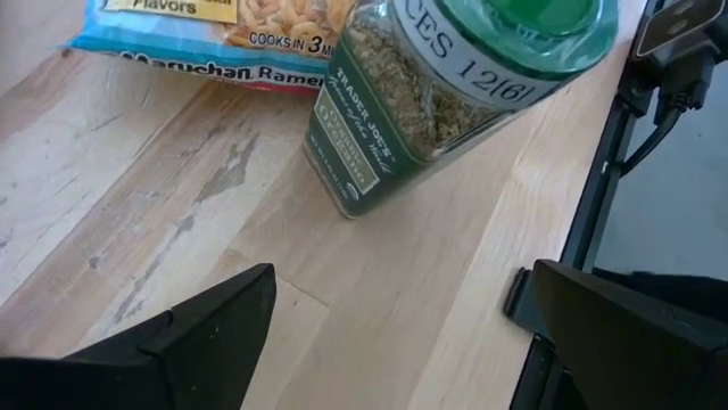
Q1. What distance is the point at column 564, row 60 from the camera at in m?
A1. 0.066

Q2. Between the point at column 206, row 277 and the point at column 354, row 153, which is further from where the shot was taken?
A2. point at column 206, row 277

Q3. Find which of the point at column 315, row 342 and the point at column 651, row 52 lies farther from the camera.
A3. point at column 651, row 52

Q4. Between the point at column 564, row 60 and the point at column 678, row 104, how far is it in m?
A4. 0.194

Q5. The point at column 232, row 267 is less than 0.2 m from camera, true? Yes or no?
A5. Yes

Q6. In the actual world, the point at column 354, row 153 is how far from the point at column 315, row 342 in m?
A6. 0.075

